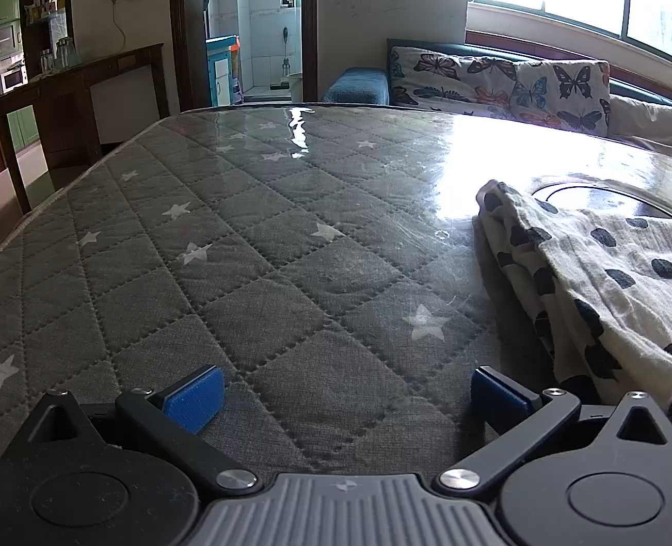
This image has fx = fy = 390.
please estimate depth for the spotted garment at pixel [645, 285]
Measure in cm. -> The depth is 15.3 cm.
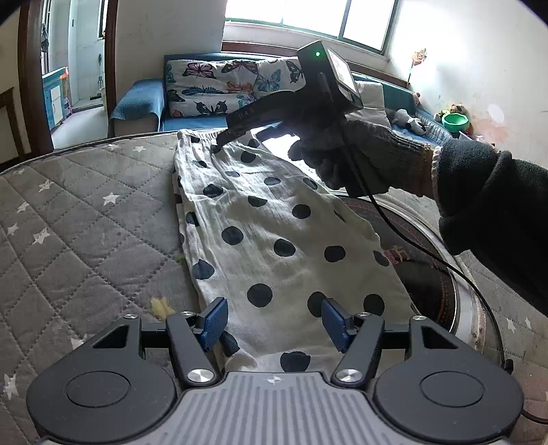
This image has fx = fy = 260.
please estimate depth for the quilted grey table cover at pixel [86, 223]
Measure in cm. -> The depth is 21.5 cm.
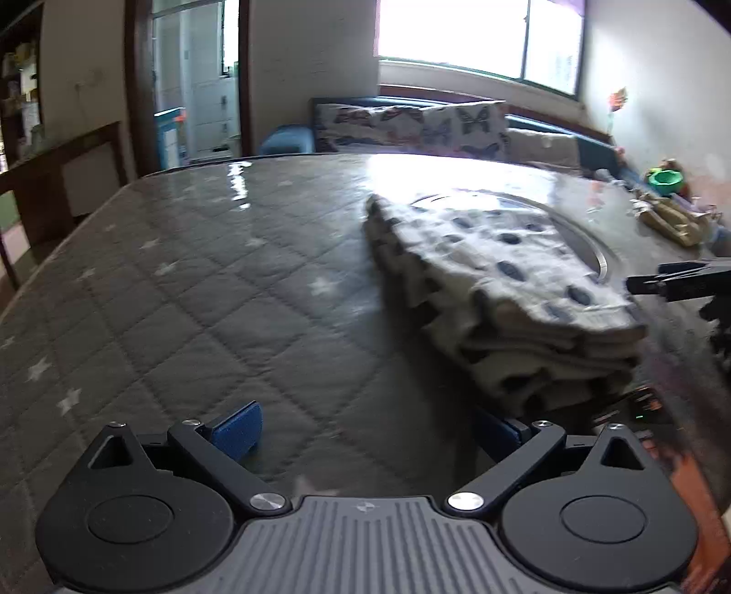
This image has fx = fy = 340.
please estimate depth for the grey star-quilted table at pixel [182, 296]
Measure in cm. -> The depth is 22.6 cm.
